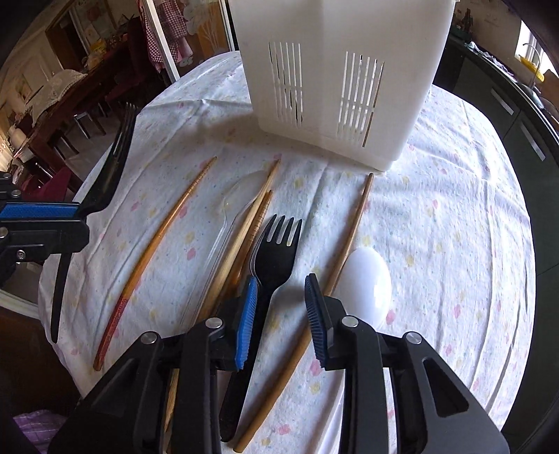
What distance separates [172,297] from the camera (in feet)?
0.444

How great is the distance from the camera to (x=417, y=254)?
0.133 metres

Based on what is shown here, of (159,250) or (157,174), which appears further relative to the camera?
(157,174)

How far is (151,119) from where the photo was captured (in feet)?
0.800

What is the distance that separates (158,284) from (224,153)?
12.7 centimetres

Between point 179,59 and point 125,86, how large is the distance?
2.721 ft

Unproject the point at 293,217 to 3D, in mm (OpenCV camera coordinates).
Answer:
(11, -10, 153)

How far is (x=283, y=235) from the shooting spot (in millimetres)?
144

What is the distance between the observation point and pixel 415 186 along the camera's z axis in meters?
0.156

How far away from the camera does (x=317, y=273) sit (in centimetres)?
13.6

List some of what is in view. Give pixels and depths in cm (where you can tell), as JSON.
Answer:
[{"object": "clear plastic spoon", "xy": [241, 195]}, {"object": "caddy", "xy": [335, 70], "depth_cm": 10.5}, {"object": "white spoon", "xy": [365, 283], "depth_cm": 12.5}, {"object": "flowered tablecloth", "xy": [454, 217], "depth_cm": 14.2}]

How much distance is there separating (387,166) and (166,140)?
0.764 feet

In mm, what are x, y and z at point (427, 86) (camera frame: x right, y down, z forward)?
(88, -85, 82)

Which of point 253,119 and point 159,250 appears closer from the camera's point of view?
point 159,250

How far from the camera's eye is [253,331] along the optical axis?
120mm

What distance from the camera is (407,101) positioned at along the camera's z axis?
0.097 m

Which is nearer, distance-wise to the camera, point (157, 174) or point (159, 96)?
point (157, 174)

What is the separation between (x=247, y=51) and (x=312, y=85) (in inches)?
2.23
